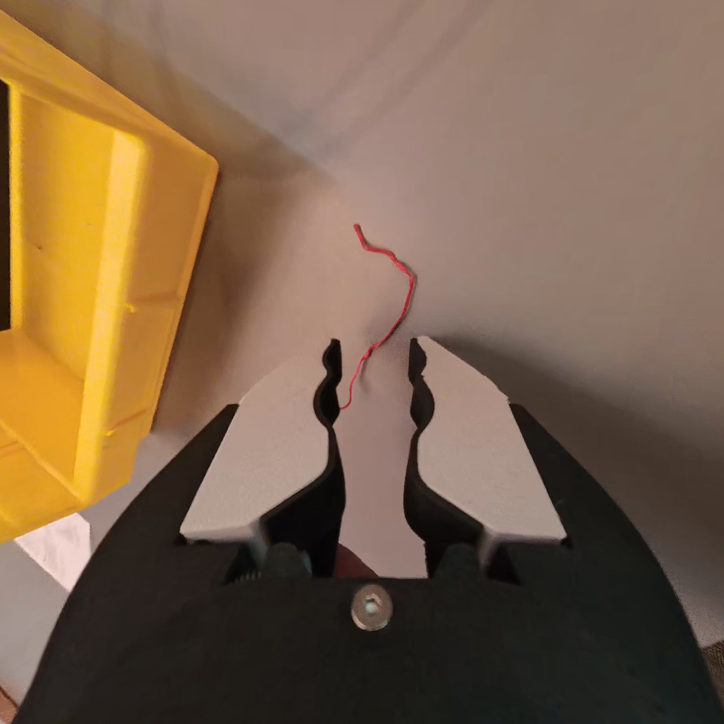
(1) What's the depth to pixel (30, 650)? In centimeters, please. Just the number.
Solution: 73.0
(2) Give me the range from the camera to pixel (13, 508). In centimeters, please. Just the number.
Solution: 18.5
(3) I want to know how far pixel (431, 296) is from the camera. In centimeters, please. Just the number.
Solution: 13.8
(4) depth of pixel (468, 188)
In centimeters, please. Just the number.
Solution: 12.2
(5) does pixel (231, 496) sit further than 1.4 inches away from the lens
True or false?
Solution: True
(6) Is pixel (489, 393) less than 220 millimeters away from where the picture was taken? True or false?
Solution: True
